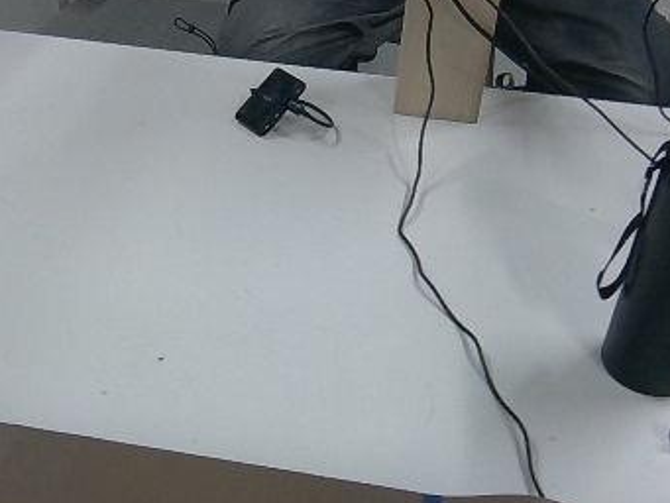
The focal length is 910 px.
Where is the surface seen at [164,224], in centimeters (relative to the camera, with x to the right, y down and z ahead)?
(-15.8, -2.4, 83.5)

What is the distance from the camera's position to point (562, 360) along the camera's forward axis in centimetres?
73.1

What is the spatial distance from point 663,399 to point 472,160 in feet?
1.136

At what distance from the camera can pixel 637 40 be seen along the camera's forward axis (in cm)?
123.2

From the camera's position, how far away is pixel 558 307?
2.569ft

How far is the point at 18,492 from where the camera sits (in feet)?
1.530

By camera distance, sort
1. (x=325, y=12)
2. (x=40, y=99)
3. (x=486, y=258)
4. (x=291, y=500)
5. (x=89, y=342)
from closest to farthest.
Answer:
(x=291, y=500) → (x=89, y=342) → (x=486, y=258) → (x=40, y=99) → (x=325, y=12)

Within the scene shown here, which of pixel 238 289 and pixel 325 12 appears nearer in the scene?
pixel 238 289

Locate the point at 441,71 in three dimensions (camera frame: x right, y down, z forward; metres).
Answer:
(0.113, -0.192, 0.993)

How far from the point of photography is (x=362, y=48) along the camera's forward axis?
4.166 feet

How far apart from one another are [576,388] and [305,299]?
8.91 inches

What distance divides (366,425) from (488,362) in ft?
0.398

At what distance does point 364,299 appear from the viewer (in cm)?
77.2

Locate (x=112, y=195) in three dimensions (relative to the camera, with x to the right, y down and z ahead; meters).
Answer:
(-0.213, -0.054, 0.867)

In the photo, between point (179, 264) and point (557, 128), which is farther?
point (557, 128)

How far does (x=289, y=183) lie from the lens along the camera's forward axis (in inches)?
35.64

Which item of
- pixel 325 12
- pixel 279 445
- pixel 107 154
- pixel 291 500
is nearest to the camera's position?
pixel 291 500

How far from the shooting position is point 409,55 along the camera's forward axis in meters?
0.990

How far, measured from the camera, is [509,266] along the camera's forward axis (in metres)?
0.823

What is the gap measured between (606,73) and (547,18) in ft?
0.363

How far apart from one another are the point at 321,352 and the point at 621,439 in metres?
0.230

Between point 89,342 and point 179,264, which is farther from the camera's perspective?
point 179,264

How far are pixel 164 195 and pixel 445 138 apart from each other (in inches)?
12.39
